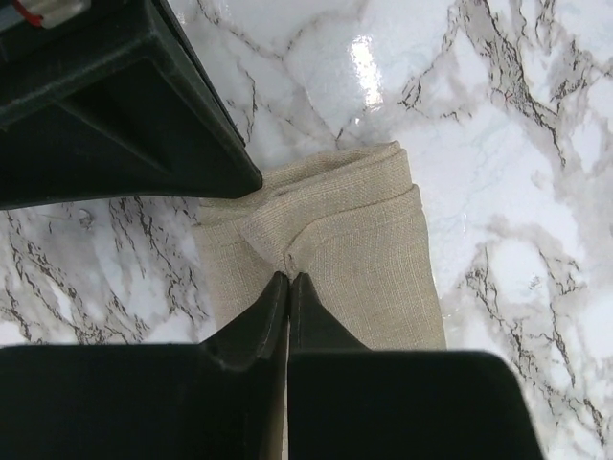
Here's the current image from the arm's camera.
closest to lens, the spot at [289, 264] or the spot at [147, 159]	The spot at [147, 159]
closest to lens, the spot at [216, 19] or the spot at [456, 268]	The spot at [216, 19]
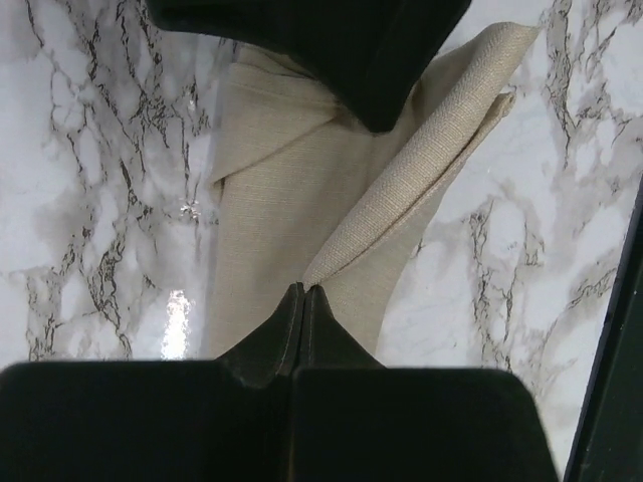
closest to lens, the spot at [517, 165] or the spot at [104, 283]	The spot at [104, 283]
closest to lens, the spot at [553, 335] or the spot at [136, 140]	The spot at [136, 140]
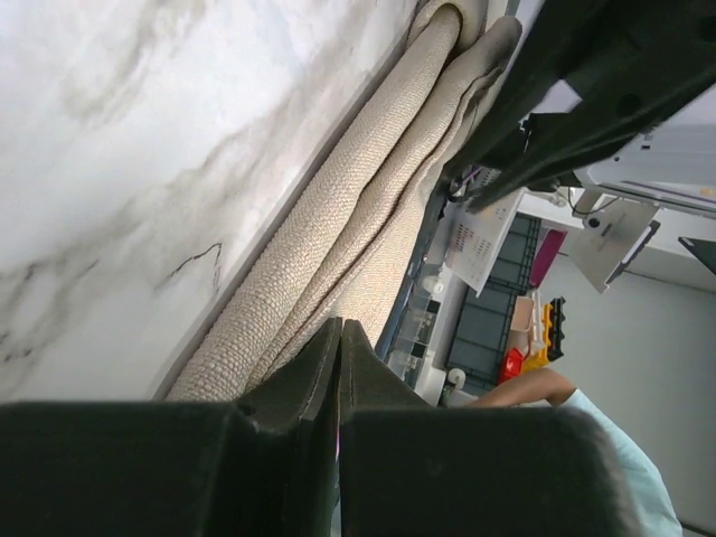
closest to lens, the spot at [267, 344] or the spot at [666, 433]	The spot at [267, 344]
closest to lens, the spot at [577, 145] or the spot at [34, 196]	The spot at [34, 196]
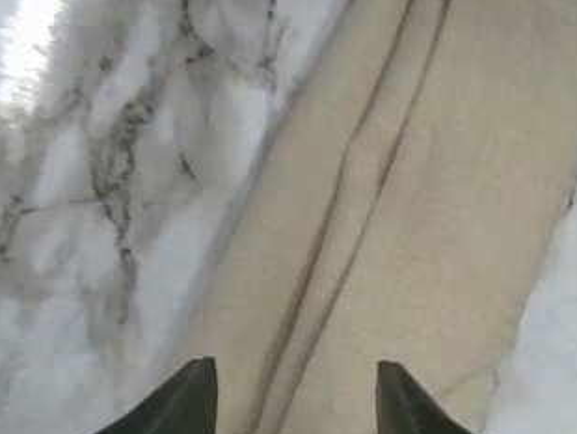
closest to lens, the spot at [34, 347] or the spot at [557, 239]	The spot at [34, 347]
